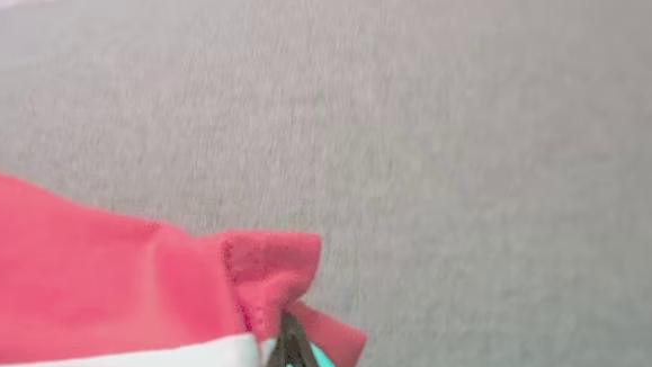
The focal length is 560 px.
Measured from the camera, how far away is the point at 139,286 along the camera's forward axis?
0.12 meters

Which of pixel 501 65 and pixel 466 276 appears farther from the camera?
pixel 501 65

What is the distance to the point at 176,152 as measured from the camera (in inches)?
9.44

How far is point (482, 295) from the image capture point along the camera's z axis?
0.580 ft

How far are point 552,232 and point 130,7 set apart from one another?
0.29 m

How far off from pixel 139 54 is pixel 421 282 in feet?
0.69

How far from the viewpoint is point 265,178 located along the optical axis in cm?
22.2

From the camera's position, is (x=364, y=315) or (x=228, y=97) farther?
(x=228, y=97)

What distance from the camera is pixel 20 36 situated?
36.0 cm

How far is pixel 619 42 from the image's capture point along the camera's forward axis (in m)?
0.26

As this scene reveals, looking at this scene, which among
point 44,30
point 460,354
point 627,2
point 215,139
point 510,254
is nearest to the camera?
point 460,354

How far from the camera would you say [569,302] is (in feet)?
0.57

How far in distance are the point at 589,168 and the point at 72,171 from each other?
0.20 meters

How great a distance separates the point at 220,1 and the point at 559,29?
0.18 metres

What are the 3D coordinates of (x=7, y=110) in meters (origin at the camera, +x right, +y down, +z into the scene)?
(-0.168, -0.039, 0.285)

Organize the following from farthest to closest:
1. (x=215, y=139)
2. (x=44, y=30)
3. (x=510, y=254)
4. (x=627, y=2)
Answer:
(x=44, y=30), (x=627, y=2), (x=215, y=139), (x=510, y=254)

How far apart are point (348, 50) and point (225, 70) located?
0.06m

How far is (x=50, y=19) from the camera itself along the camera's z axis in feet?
1.23

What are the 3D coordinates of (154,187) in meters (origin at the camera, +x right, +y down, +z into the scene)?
(-0.070, 0.001, 0.225)

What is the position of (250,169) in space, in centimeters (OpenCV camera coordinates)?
(-3.1, -0.5, 22.6)

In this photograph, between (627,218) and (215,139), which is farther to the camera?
(215,139)

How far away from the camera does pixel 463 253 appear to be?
7.39 inches

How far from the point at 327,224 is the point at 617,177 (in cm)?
10.0
